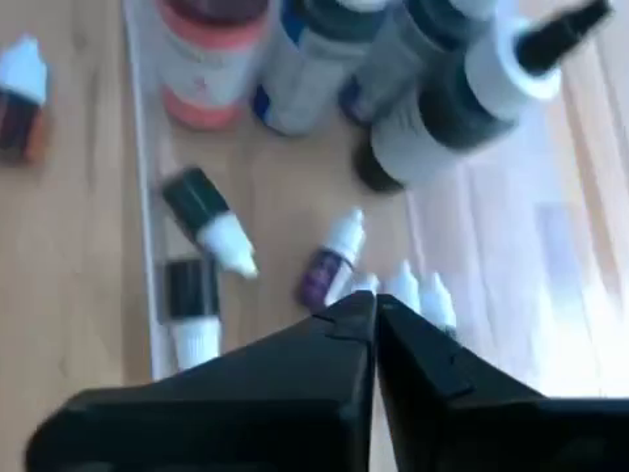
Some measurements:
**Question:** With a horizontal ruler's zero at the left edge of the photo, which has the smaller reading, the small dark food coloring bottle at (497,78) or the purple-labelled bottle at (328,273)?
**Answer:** the purple-labelled bottle

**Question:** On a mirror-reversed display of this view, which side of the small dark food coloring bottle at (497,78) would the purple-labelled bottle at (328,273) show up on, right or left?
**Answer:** right

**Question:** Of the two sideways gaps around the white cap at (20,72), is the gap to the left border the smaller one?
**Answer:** yes

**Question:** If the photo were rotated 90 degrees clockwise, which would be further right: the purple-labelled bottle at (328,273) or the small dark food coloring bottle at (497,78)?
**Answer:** the small dark food coloring bottle

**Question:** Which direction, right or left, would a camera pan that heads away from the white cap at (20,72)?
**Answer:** right

